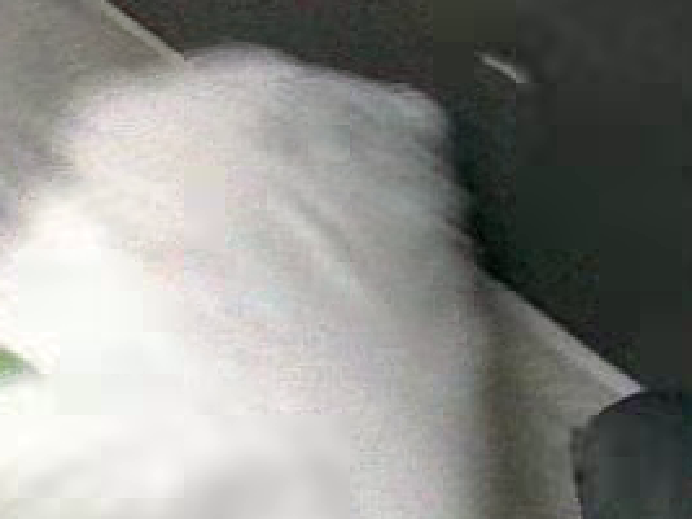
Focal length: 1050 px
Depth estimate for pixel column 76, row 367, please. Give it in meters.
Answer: Somewhere near 0.505 meters.
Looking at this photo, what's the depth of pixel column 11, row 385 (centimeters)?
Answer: Pixel column 11, row 385 sits about 49.6 centimeters away.
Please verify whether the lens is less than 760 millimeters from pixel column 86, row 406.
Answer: yep
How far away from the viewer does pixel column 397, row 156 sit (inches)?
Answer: Approximately 28.8 inches.
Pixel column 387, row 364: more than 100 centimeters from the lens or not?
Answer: nope
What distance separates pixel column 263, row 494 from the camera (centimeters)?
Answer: Its depth is about 46.8 centimeters.
